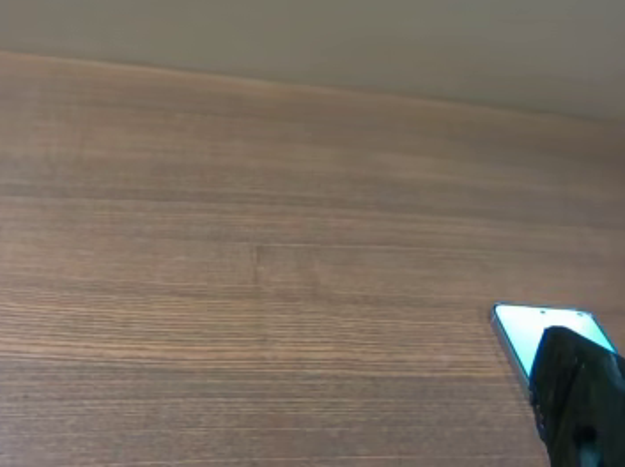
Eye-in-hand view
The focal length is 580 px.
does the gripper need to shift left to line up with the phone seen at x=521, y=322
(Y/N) N
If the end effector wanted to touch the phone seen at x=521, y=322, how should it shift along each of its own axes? right: 160 mm, down: 181 mm, forward: 202 mm
